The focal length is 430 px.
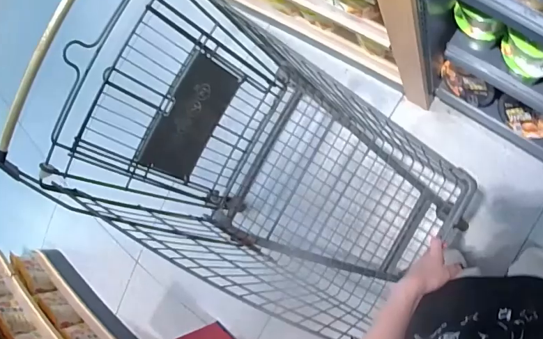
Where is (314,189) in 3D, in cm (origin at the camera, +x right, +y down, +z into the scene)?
(9.8, 4.5, 98.8)

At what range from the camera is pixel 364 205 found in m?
0.932

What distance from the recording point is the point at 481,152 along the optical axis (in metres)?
1.244

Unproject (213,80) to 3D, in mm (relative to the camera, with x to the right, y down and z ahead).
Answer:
(-130, -181, 888)

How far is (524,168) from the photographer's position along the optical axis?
1169mm

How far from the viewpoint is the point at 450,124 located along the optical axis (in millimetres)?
1294

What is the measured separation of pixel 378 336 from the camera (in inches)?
18.77

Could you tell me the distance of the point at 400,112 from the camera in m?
1.345

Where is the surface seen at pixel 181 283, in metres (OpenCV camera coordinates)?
(-0.349, 0.404, 1.515)

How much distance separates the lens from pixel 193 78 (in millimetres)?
849

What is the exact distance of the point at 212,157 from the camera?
97.9cm

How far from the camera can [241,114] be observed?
3.238ft
